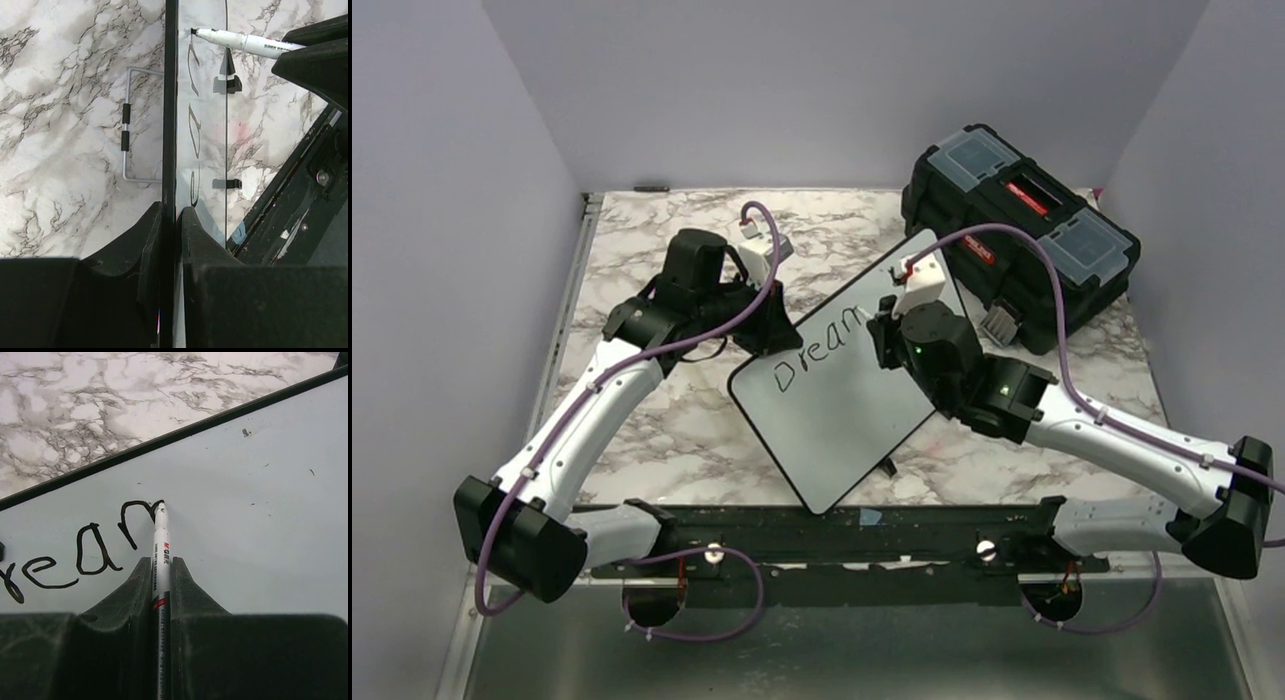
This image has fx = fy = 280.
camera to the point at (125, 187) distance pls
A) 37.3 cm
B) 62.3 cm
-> A)
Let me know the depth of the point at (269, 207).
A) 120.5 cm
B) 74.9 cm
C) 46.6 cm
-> C)
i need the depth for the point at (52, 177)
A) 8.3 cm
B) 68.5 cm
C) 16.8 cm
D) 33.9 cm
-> D)
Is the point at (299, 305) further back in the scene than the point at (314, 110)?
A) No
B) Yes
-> A)
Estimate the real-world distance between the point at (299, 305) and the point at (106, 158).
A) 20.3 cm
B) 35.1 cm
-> B)
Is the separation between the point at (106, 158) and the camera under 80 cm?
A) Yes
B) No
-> A)
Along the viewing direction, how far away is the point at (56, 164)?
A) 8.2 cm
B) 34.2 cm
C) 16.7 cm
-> B)
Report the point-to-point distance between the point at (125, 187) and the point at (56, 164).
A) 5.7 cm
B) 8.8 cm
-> B)
